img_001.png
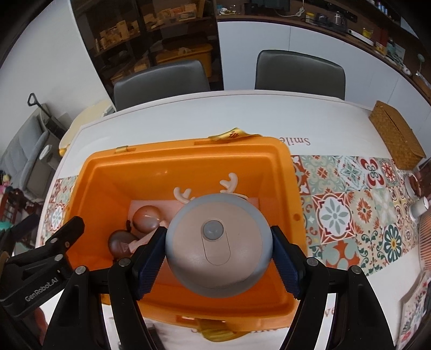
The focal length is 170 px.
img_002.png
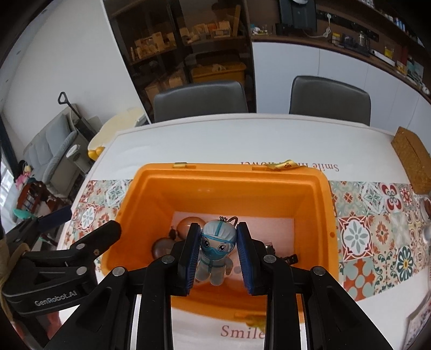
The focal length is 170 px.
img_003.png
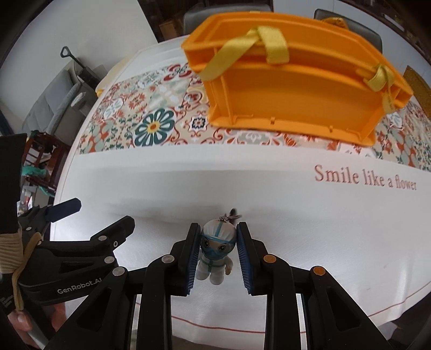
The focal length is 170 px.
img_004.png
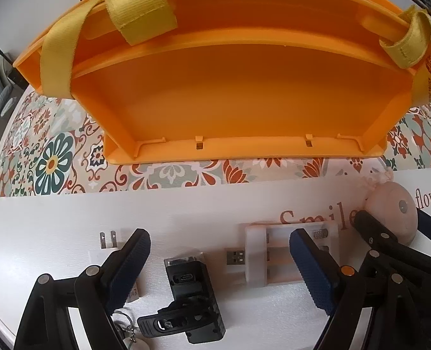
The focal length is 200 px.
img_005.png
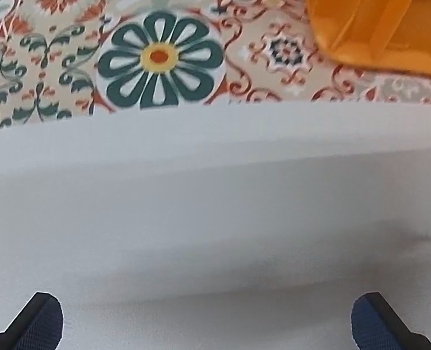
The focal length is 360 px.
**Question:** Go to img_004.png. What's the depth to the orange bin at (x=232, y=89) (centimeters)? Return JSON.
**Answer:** {"estimate_cm": 10.9}

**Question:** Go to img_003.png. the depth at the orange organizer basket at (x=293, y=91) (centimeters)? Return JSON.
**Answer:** {"estimate_cm": 16.3}

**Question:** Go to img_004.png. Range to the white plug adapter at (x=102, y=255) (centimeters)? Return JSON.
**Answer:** {"estimate_cm": 12.9}

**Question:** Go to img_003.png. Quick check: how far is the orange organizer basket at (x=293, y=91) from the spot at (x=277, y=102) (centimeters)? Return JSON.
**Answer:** {"estimate_cm": 3.0}

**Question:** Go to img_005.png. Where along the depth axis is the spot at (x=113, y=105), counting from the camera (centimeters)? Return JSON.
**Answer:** {"estimate_cm": 23.3}

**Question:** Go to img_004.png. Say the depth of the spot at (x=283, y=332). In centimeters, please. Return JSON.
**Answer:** {"estimate_cm": 11.3}

